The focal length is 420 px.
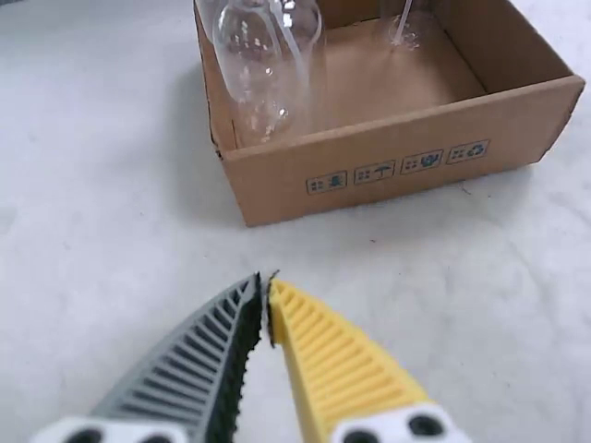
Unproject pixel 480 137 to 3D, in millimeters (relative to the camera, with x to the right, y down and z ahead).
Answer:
(84, -39, 190)

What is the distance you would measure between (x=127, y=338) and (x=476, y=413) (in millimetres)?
147

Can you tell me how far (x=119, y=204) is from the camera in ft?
0.780

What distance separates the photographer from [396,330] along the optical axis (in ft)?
0.565

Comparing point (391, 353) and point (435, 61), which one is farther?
point (435, 61)

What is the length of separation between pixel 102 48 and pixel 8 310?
0.745ft

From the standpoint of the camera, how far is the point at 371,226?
0.672 feet

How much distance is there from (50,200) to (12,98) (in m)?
0.130

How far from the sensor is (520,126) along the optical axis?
19.1 cm

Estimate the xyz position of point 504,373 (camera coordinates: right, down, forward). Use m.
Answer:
(0.079, 0.057, 0.159)

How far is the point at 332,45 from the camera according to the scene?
287 millimetres

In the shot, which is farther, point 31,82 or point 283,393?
point 31,82

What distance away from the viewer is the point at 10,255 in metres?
0.229

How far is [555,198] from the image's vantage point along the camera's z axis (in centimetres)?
20.2

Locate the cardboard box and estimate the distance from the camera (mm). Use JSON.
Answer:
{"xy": [397, 166], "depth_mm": 195}

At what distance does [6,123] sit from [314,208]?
0.246 m

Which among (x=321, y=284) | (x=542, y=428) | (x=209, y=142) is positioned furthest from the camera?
(x=209, y=142)

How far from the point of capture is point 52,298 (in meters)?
0.209
